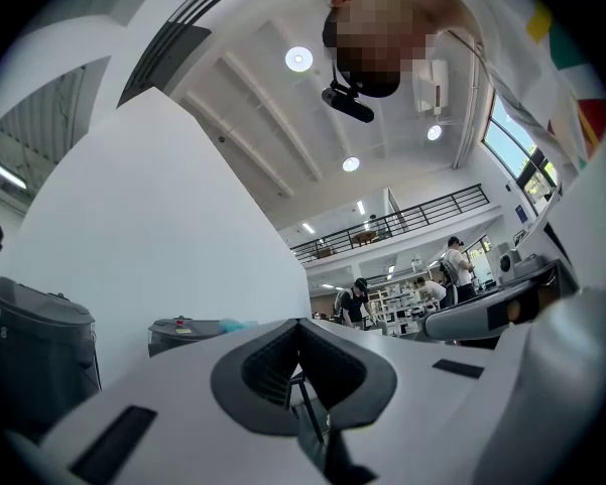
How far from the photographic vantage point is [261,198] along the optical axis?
20.427 ft

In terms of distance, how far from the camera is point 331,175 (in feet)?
19.197

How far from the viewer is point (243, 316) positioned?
1459mm

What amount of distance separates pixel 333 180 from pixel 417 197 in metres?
3.163

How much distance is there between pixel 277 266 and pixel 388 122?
18.063 feet

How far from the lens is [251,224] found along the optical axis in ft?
7.242

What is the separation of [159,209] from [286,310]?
2088 millimetres

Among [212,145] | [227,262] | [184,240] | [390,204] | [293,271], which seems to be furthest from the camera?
[390,204]

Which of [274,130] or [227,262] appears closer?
[227,262]

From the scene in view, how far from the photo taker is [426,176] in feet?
14.403

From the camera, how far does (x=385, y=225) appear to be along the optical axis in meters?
4.985

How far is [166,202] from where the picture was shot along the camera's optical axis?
3.486 ft

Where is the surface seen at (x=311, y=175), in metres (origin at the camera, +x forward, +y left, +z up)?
(5.876, -0.336, 2.692)

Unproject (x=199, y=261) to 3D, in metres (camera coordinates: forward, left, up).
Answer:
(1.218, 0.947, -0.174)

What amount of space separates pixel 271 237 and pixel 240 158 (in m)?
3.742

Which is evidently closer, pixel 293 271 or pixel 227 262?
pixel 227 262

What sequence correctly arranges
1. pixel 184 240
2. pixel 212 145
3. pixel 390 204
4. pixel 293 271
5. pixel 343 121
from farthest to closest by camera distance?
pixel 390 204
pixel 343 121
pixel 293 271
pixel 212 145
pixel 184 240

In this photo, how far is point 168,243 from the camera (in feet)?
3.282

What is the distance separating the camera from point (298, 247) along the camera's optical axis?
6027 millimetres

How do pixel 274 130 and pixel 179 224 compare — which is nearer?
pixel 179 224

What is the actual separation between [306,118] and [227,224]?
434.0cm

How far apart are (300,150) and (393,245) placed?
4.354 meters

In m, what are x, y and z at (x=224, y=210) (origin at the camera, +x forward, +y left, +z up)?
(1.750, 0.979, 0.408)
